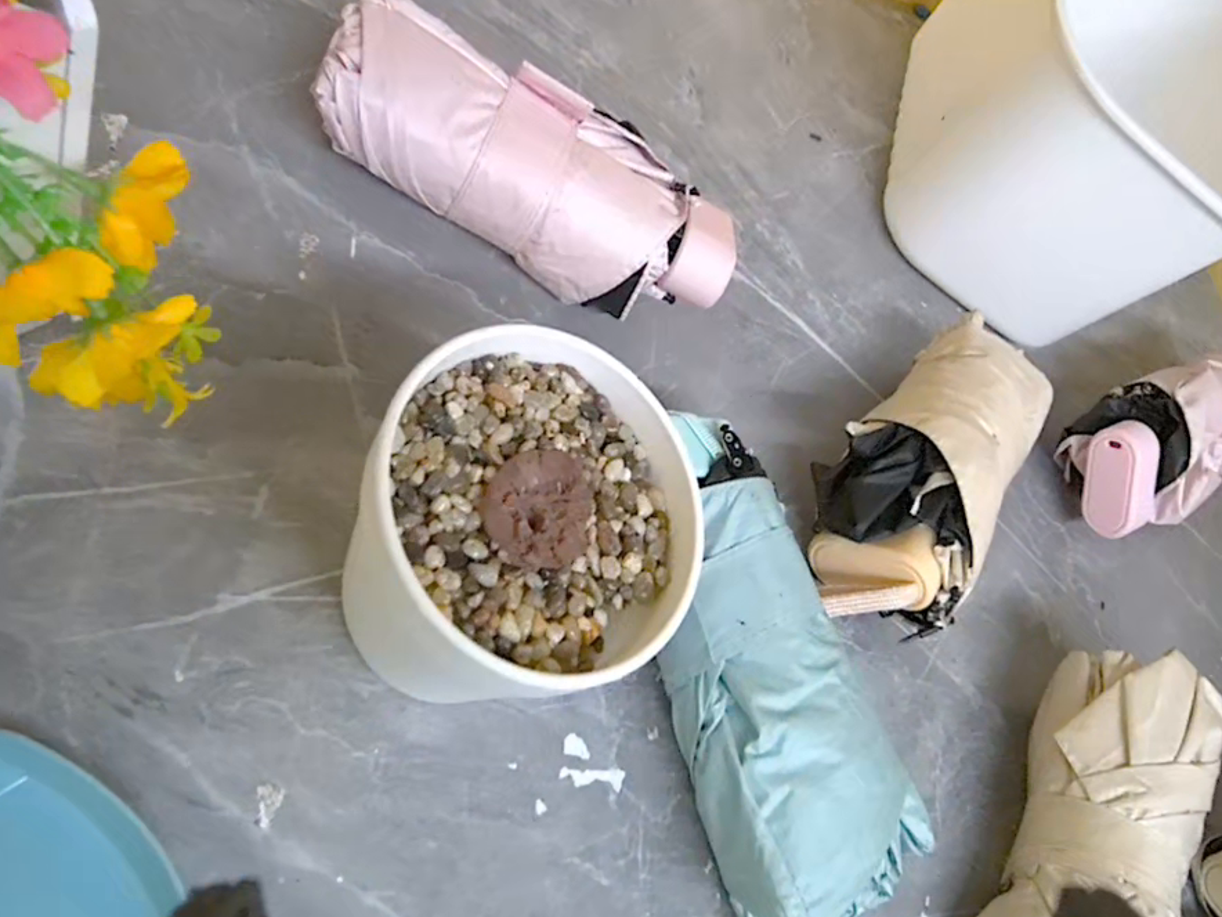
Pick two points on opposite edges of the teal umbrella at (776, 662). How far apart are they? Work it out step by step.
Real size ~ 6.0 cm
Opposite edges: (673, 712), (837, 634)
Size in pixels = sqrt((837 - 673)**2 + (712 - 634)**2) = 182 px
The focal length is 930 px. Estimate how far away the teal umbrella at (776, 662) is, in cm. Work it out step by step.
Depth = focal length * real size / size in pixels = 930 * 6.0 / 182 = 30.7 cm
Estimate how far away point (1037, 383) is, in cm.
44.2
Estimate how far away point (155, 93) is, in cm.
32.3
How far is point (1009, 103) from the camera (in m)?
0.439
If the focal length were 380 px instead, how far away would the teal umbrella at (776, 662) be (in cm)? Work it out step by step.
Depth = focal length * real size / size in pixels = 380 * 6.0 / 182 = 12.5 cm
